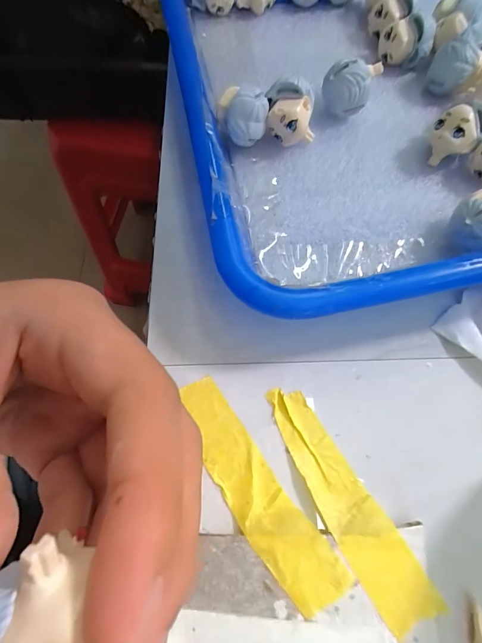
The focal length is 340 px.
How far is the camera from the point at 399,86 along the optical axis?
19.4 centimetres

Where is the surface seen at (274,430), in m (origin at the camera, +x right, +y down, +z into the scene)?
(0.013, 0.042, 0.129)

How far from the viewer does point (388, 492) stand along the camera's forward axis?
0.400 ft

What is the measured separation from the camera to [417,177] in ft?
0.558

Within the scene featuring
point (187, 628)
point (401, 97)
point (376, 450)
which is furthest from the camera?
point (401, 97)

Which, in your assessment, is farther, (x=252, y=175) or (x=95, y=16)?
(x=95, y=16)

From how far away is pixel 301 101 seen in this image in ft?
0.509

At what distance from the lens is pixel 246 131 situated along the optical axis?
157mm

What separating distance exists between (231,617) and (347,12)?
322mm

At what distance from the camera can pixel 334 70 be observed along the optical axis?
0.161 meters

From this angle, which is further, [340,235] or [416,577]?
[340,235]

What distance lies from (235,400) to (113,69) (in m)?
0.612

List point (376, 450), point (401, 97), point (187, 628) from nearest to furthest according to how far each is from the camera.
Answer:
1. point (187, 628)
2. point (376, 450)
3. point (401, 97)

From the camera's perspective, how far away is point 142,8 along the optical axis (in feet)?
2.052

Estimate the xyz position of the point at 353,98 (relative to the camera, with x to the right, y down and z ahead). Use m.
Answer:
(0.054, -0.107, 0.163)

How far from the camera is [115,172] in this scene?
0.581 meters

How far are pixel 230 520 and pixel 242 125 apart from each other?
0.539 ft

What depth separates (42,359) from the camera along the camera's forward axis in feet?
0.275

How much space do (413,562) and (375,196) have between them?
0.148m

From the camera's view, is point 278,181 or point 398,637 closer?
point 398,637

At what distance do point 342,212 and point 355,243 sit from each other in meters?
0.017

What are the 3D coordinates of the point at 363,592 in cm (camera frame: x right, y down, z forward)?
(3.9, 8.7, 10.8)

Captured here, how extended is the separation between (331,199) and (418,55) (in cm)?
11.1
